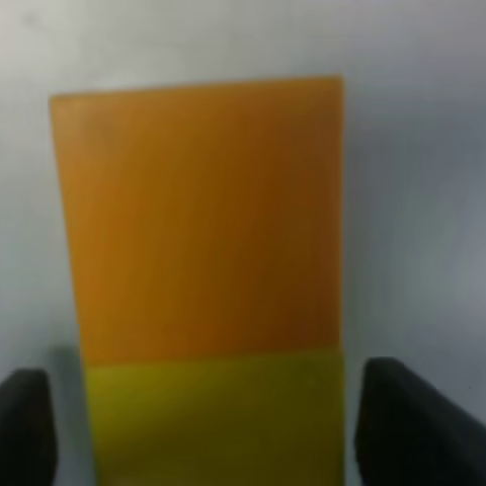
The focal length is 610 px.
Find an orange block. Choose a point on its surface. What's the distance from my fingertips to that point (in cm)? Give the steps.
Where the fingertips would meet: pixel (192, 397), depth ≈ 12.0 cm
Orange block: pixel (203, 189), depth ≈ 9.9 cm
Ahead = object depth − fingertip depth = 9.9 − 12.0 = -2.1 cm
Right of the fingertips ≈ 0.1 cm
Down from the fingertips ≈ -3.9 cm
Total distance = √(ahead² + right² + down²) = √((-2.1)² + 0.1² + (-3.9)²) = 4.4 cm
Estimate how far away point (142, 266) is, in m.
0.102
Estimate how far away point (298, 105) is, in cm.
9.7
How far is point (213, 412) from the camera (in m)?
0.109
